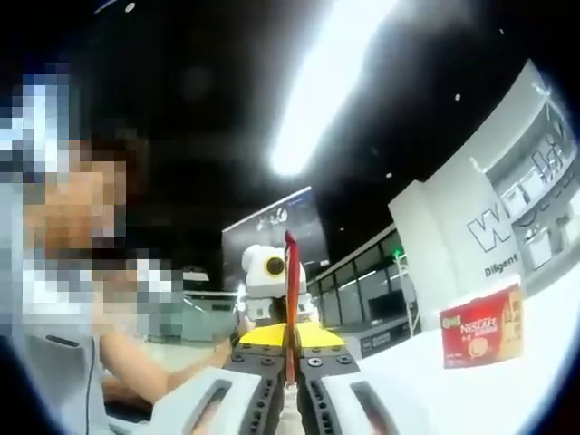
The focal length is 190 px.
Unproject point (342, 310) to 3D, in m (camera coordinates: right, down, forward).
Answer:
(1.314, 1.975, 4.544)

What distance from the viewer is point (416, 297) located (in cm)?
218.1

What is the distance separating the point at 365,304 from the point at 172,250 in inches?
170.43

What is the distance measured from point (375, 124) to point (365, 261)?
10.119 feet

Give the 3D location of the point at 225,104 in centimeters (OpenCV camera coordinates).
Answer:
(-63.0, -123.8, 144.9)

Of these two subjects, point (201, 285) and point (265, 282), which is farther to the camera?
point (201, 285)

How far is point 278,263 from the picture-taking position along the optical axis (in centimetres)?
24.4

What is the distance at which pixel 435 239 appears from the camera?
2.027 m

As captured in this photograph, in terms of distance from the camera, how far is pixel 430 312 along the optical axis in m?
1.923

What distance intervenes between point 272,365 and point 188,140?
2243 millimetres

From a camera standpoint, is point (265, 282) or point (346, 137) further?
point (346, 137)

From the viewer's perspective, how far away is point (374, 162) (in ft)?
7.100

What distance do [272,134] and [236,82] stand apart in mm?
696

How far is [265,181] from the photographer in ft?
7.727

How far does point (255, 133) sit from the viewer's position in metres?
1.779

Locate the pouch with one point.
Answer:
[290,272]

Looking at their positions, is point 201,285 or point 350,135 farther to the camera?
point 201,285

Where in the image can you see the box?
(482, 337)

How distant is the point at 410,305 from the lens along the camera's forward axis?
2.005 metres
